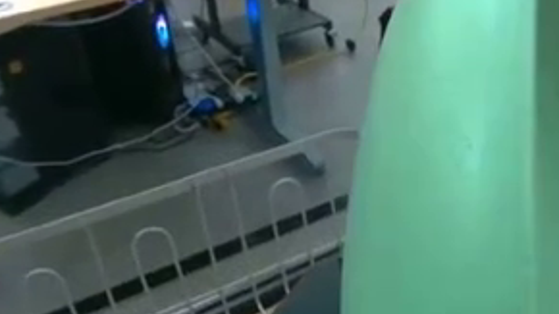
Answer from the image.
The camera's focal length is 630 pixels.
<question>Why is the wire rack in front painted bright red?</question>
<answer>The wire rack isn't red; it's white.</answer>
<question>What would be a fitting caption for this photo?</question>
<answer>Wire rack above a cable-strewn floor</answer>
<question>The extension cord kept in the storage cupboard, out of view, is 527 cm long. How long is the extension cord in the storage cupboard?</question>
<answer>The extension cord in the storage cupboard is 527 cm long.</answer>
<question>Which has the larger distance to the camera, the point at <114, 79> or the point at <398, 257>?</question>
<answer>The point at <114, 79></answer>
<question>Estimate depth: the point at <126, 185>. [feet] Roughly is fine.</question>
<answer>8 feet</answer>
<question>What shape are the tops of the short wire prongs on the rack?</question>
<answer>Rounded arches</answer>
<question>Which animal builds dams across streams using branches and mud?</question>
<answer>The beaver</answer>
